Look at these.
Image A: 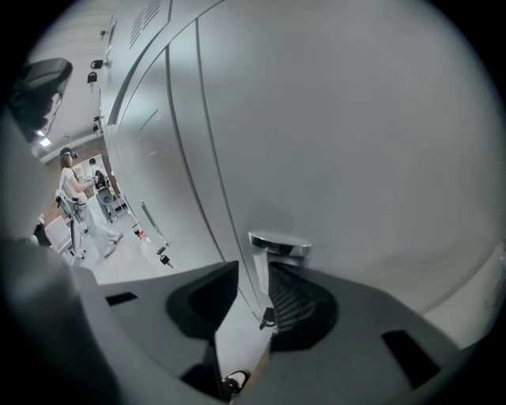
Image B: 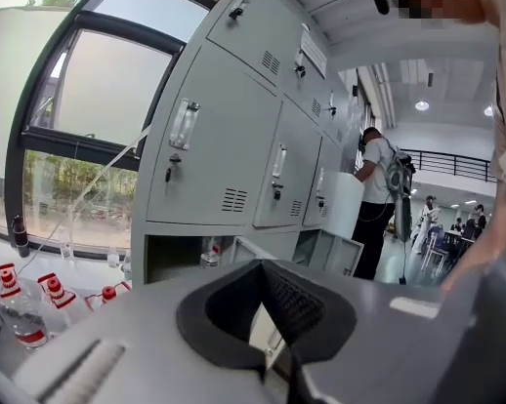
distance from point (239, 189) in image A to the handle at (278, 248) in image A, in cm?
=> 6.2cm
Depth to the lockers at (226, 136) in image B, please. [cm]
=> 33.6cm
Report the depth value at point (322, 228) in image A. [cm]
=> 6.1cm
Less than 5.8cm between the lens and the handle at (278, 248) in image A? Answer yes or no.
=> No
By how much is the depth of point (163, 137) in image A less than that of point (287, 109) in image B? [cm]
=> 34.8cm
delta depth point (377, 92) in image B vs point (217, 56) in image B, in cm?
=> 309.4cm
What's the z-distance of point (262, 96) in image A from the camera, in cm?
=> 4.1cm
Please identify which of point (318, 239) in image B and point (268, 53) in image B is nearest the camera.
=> Point (268, 53) in image B
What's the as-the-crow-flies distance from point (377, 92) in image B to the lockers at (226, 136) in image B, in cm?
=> 646.4cm
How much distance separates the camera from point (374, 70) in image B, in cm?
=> 264.6cm
